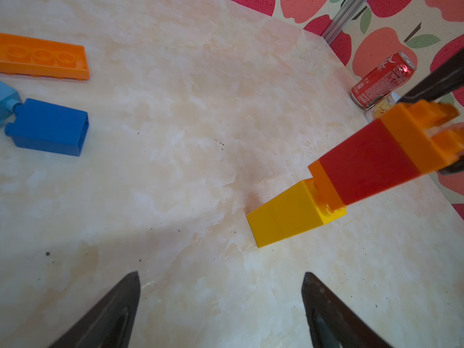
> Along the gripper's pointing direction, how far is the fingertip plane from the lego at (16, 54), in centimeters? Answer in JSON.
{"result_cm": 12.3}
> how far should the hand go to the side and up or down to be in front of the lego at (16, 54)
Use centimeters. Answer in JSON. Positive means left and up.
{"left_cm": 17.0, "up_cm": 9.5}
